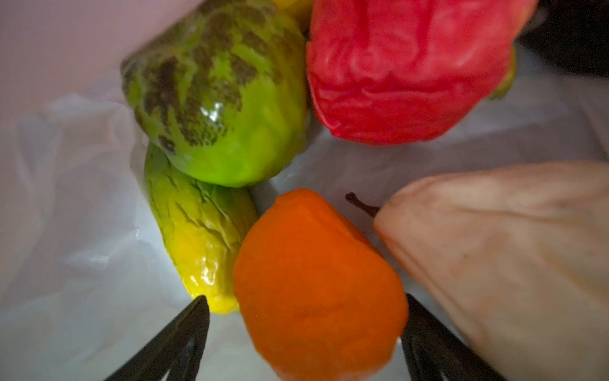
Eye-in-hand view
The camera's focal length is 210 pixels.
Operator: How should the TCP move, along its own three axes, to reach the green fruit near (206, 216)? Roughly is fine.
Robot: It's 0.05 m to the left, 0.03 m up and 0.03 m forward.
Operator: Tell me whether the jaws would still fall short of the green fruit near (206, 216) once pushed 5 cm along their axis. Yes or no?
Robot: No.
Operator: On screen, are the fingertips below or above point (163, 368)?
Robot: The fingertips appear above point (163, 368) in the photo.
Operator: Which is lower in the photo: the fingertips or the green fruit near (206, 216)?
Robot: In the photo, the fingertips appear lower than the green fruit near (206, 216).
